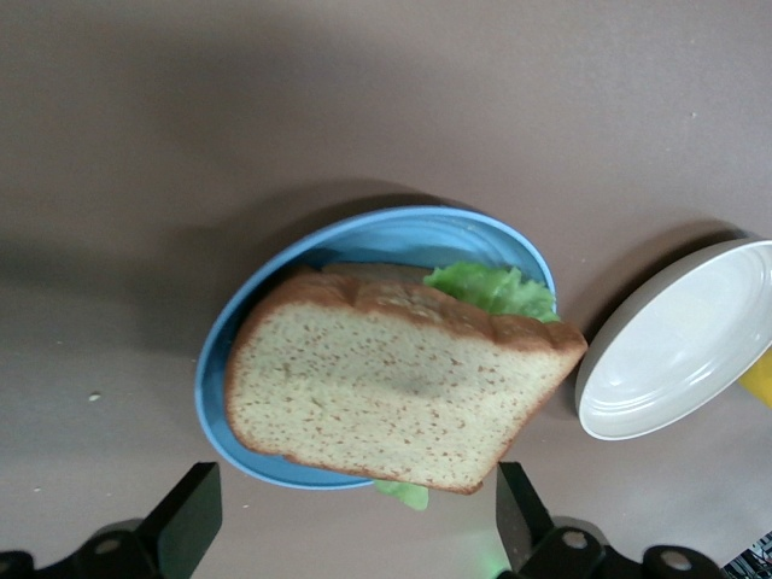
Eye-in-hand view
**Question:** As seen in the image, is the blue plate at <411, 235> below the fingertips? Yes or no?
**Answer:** no

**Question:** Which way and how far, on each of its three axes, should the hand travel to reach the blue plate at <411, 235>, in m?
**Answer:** right 0.021m / up 0.085m / forward 0.065m

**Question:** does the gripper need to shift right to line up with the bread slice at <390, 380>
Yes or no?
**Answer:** yes

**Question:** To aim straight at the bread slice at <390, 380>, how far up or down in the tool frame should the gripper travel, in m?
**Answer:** up 0.019m

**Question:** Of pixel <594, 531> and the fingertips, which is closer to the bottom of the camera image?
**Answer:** pixel <594, 531>

